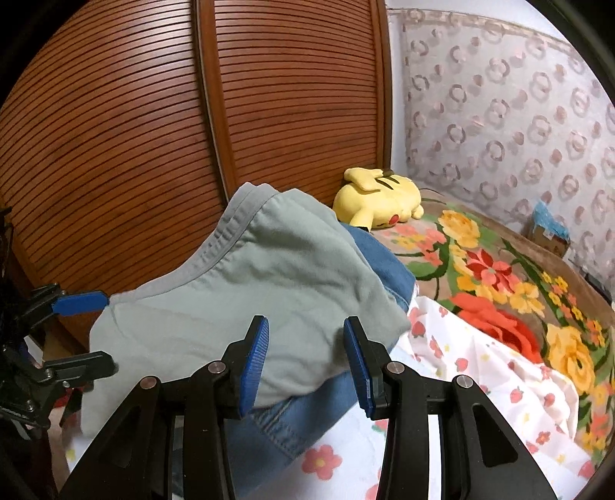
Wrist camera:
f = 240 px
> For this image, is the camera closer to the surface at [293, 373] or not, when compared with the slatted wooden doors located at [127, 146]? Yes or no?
Yes
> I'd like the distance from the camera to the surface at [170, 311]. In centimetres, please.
15.0 centimeters
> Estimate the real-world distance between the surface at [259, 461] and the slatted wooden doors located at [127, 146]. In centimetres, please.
66.1 centimeters
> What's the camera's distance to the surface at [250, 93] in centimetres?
52.7 centimeters
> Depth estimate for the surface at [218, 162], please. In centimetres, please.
58.6 centimeters
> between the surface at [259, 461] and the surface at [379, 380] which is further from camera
The surface at [259, 461]
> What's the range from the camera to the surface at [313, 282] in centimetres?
14.1 centimeters
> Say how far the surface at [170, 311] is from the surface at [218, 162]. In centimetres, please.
54.9 centimeters
